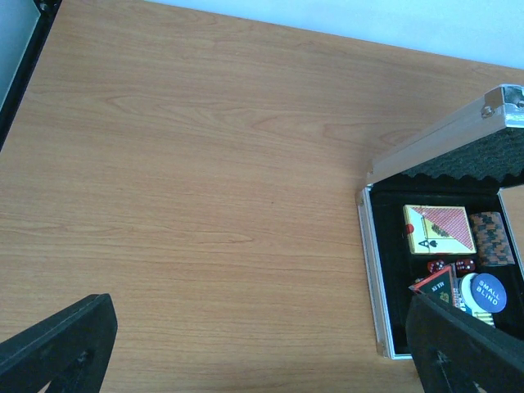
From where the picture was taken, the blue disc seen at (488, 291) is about 39.3 centimetres away.
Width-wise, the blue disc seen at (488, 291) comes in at 4.7 centimetres.
